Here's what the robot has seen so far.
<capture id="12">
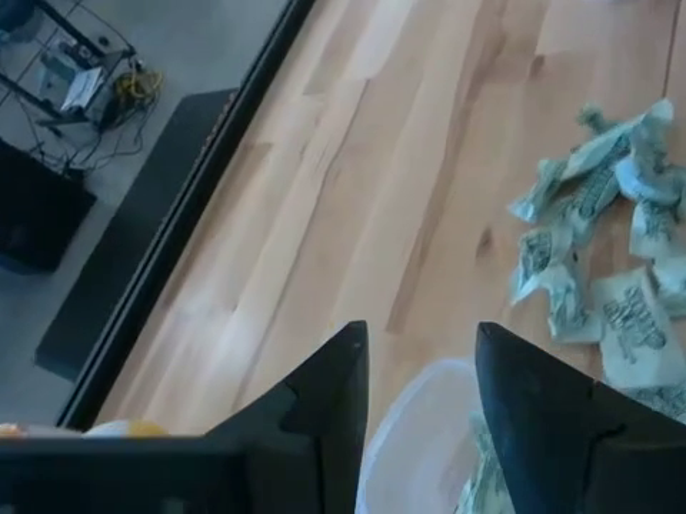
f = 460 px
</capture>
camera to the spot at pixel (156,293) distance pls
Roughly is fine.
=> Approximately 0.41 m.
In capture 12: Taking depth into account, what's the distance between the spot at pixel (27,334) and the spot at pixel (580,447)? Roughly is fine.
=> Approximately 2.69 m.
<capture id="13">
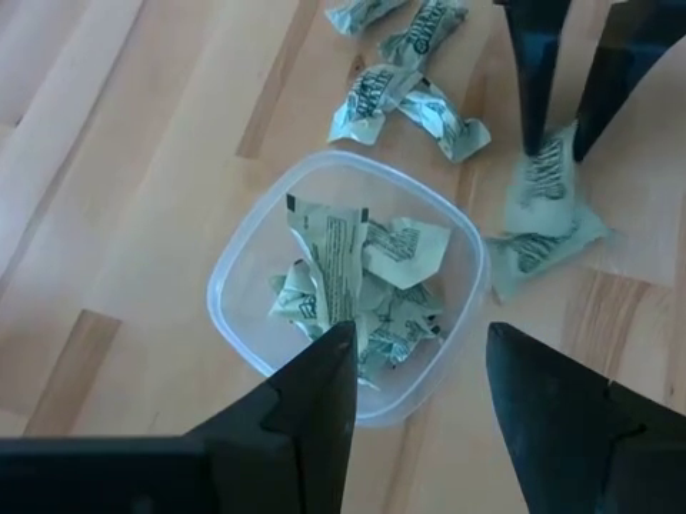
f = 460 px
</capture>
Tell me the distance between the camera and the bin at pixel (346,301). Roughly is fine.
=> Approximately 0.17 m.
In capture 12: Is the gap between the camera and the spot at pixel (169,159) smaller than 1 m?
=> No.
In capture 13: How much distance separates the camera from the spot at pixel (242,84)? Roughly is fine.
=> Approximately 0.26 m.
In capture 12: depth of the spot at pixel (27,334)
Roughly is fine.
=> Approximately 2.27 m.
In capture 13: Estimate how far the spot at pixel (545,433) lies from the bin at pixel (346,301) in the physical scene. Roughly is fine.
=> Approximately 0.10 m.
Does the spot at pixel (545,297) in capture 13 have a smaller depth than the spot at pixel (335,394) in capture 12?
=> No.
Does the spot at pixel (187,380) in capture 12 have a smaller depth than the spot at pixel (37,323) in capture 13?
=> No.
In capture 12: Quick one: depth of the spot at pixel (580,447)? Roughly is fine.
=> Approximately 0.06 m.
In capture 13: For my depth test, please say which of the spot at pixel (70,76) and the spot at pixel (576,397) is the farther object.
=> The spot at pixel (70,76).
